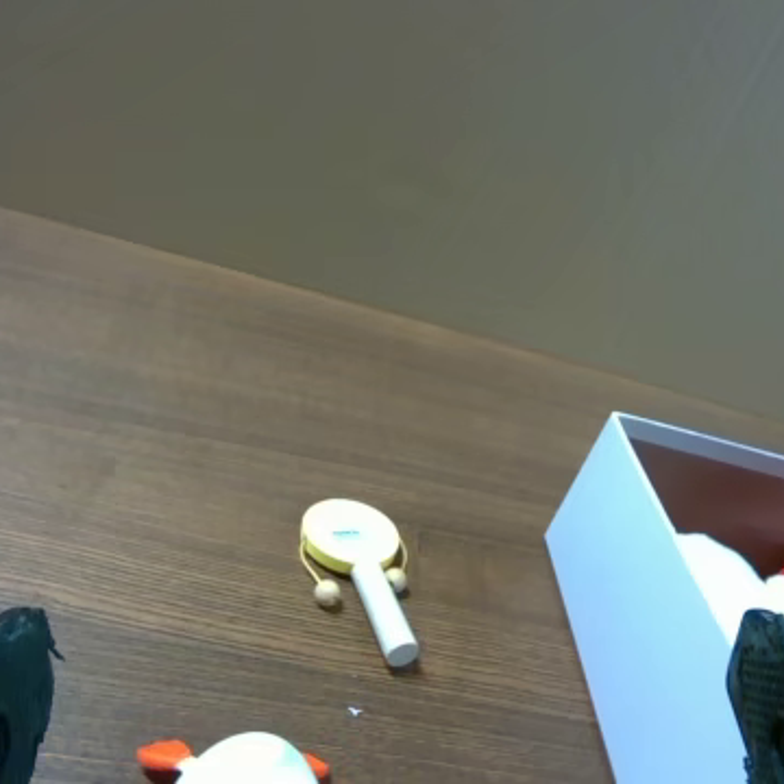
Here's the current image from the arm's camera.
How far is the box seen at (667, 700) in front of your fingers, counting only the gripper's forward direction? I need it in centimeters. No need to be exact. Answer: approx. 12 cm
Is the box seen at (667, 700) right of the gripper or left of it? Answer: right
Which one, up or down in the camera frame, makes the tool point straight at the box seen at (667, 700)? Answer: down
